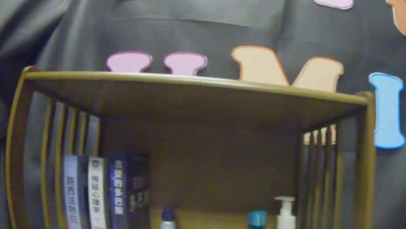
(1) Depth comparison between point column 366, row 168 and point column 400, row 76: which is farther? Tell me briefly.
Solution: Point column 400, row 76 is further away.
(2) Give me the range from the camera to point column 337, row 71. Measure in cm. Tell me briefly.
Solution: I'd say 72.7 cm.
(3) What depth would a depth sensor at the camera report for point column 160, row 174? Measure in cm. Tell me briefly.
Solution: Estimated at 64.0 cm.
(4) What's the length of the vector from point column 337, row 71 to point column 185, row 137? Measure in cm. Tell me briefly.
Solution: Roughly 51.2 cm in a straight line.
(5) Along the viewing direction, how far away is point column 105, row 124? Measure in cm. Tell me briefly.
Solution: Somewhere near 67.7 cm.
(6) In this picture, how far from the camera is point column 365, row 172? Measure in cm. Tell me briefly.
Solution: Its depth is about 27.3 cm.
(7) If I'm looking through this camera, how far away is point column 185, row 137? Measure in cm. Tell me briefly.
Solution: The depth is 65.6 cm.
